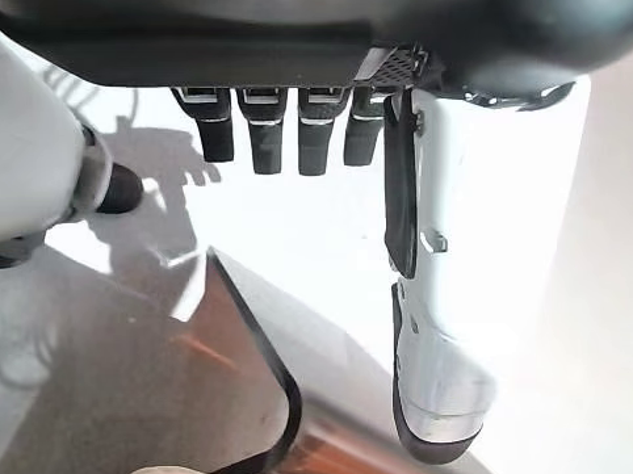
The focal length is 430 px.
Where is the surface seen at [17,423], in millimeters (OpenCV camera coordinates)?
(-337, 210, 483)

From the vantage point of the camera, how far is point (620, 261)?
3.875ft

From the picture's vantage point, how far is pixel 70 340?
0.508 meters

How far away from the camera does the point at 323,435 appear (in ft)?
0.828

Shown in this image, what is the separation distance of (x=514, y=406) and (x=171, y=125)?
0.909 metres

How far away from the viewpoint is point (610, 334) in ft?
3.795

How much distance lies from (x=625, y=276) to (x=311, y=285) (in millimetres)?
977

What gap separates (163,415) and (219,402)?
0.075 meters

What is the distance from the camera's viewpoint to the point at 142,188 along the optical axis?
1.773 ft

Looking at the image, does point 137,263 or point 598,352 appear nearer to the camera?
point 137,263

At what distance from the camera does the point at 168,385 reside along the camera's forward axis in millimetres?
567

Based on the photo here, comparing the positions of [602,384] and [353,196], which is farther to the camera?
[602,384]

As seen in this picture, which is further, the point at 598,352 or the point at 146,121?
the point at 598,352

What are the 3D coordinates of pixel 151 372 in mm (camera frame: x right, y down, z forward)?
(-213, 173, 556)

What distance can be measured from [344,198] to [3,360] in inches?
19.60

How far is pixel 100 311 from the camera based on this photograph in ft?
1.717

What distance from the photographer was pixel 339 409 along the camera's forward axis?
0.275m

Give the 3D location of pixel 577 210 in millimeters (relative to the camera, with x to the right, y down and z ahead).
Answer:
(646, -68, 1094)

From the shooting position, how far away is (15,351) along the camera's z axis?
1.576 ft

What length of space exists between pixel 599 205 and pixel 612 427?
563mm

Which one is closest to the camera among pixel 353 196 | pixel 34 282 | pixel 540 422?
pixel 34 282

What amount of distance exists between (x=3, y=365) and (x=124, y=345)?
12.7cm

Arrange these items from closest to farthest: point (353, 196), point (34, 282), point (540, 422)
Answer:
1. point (34, 282)
2. point (353, 196)
3. point (540, 422)
